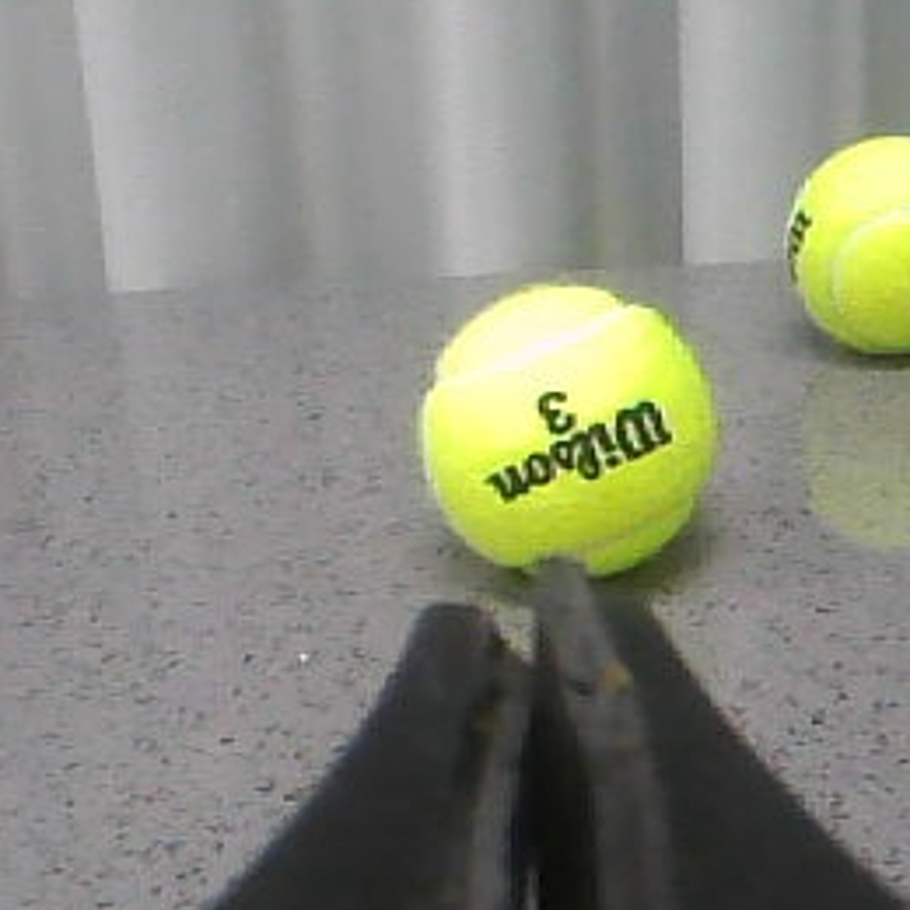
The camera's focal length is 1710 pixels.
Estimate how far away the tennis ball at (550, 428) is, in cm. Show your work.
True size ≈ 6.8 cm
Opposite edges: (421, 428), (719, 428)
Size in the image = 719 - 421 = 298 px
Depth = focal length · true size / size in the image = 1710 · 6.8 / 298 = 39.0 cm
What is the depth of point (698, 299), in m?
0.630
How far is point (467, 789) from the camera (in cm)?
8.7
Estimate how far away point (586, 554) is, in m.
0.380
